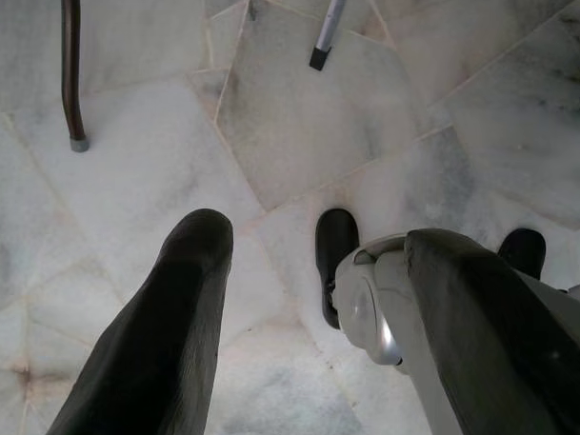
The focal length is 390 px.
Comparing the pale marble floor seen at 156,181 and the spot at pixel 524,287, the smaller distance from the camera belongs to the spot at pixel 524,287.
The Euclidean distance from the pale marble floor seen at 156,181 to the spot at pixel 536,49 measures 65 centimetres.
Taking depth into account, the spot at pixel 289,407 and the spot at pixel 524,287 are 66 centimetres apart.
The vector from the spot at pixel 215,25 to the spot at pixel 443,203 has a length of 47 centimetres.
Going straight from the spot at pixel 272,346 to the spot at pixel 290,381 covers 7 centimetres.
The spot at pixel 272,346 lies at roughly 64 centimetres from the camera.
